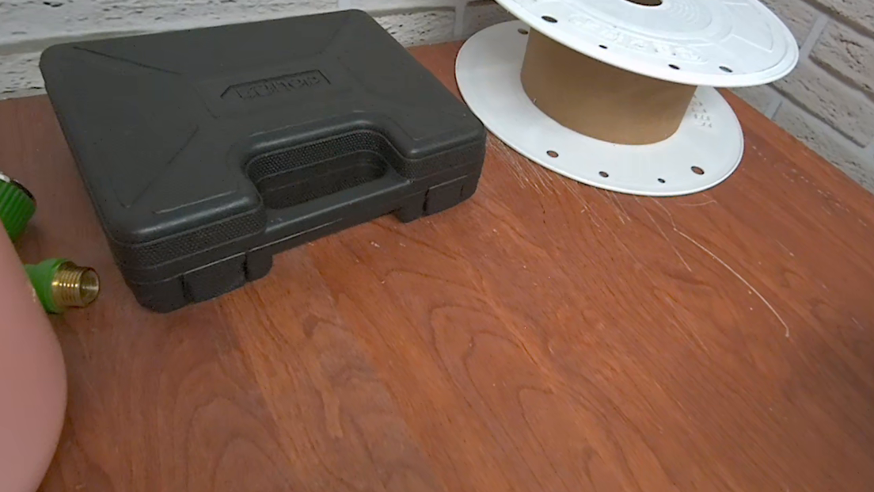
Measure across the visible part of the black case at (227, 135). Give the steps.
True span: about 21.6 cm
Edge pixels: (87, 189), (418, 62)
Span in pixels = sqrt((418 - 87)^2 + (189 - 62)^2) = 355 px
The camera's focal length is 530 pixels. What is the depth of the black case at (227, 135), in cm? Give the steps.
Distance = focal length * true span / span in pixels = 530 * 21.6 / 355 = 32.2 cm
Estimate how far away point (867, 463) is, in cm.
32.4
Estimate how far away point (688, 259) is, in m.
0.411
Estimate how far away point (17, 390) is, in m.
0.198
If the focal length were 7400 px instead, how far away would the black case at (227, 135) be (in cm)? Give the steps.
Distance = focal length * true span / span in pixels = 7400 * 21.6 / 355 = 450.3 cm
